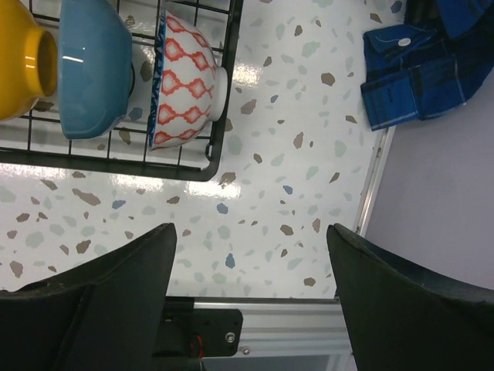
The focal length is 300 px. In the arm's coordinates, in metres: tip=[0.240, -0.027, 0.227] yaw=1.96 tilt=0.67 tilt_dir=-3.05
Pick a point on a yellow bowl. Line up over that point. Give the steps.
Yellow bowl: at (28, 46)
Going straight down, the gripper lands at: (215, 171)
Offset right in the image ≈ -0.138 m
Offset up in the image ≈ 0.102 m
Image right, in the arm's axes = (cos(yaw), sin(yaw)) = (cos(1.96), sin(1.96)) = (-0.379, 0.925)
Image up, in the arm's axes = (-sin(yaw), cos(yaw)) = (-0.925, -0.379)
Move = offset right × image right + offset up × image up = -0.138 × (-0.379, 0.925) + 0.102 × (-0.925, -0.379) = (-0.042, -0.166) m
Goal = tip + move = (0.240, -0.027) + (-0.042, -0.166) = (0.198, -0.193) m
Length of the move = √((-0.042)² + (-0.166)²) = 0.171 m
Lined up already (within 0.02 m)? 0.171 ≥ 0.02, so no
